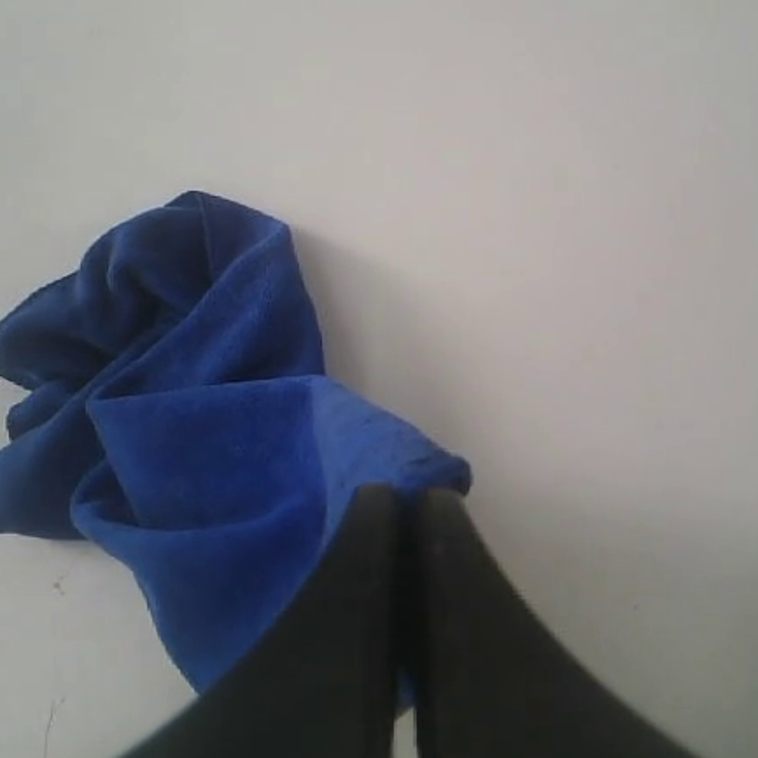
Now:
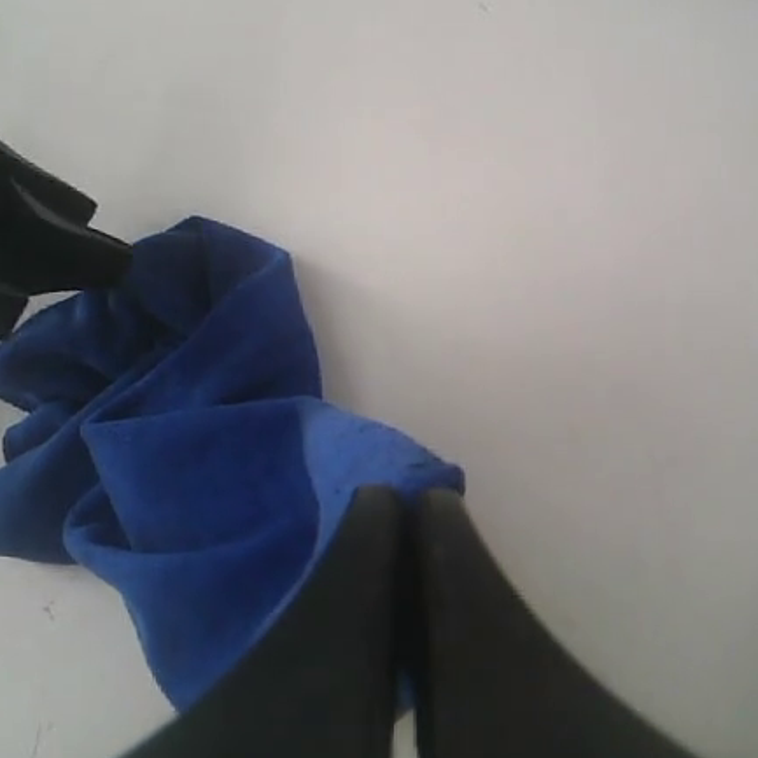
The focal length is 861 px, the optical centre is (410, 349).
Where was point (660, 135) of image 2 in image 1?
[663, 97]
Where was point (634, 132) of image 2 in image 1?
[636, 94]
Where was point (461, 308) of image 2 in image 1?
[463, 278]
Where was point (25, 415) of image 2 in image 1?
[28, 394]
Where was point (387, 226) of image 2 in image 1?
[387, 196]
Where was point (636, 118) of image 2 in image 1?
[638, 79]
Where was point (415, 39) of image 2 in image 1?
[412, 2]
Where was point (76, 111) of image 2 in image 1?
[68, 84]
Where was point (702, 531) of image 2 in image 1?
[709, 496]
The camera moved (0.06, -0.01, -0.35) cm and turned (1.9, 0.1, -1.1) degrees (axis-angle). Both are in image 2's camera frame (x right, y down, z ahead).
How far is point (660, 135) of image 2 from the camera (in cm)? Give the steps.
In image 1: (663, 97)
Lens distortion: small
With the camera's turn undone = (663, 97) rotated by (-1.9, -0.1, 1.1) degrees = (664, 133)
Disparity in x = 664 - 660 = 4 px, too small to triangulate
Depth: about 52.6 cm
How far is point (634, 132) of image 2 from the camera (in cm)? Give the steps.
In image 1: (636, 94)
Lens distortion: small
With the camera's turn undone = (636, 94) rotated by (-1.9, -0.1, 1.1) degrees = (637, 129)
Disparity in x = 637 - 634 = 3 px, too small to triangulate
Depth: about 52.4 cm
